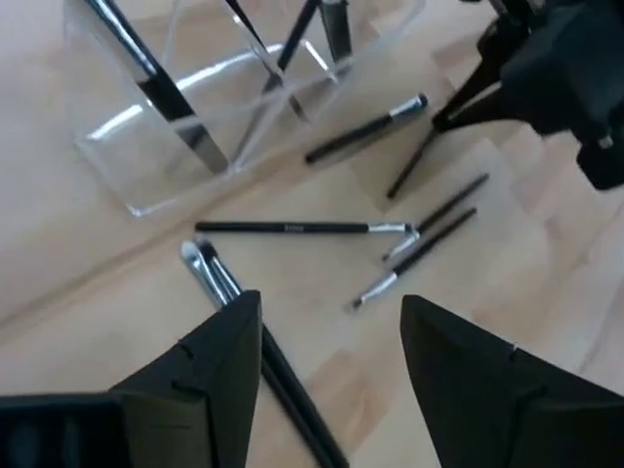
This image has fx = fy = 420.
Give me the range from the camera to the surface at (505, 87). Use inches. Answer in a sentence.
The camera sees the surface at (505, 87) at a depth of 8.8 inches.
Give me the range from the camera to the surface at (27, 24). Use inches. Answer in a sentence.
The camera sees the surface at (27, 24) at a depth of 8.1 inches.
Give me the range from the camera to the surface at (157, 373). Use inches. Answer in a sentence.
The camera sees the surface at (157, 373) at a depth of 2.5 inches.
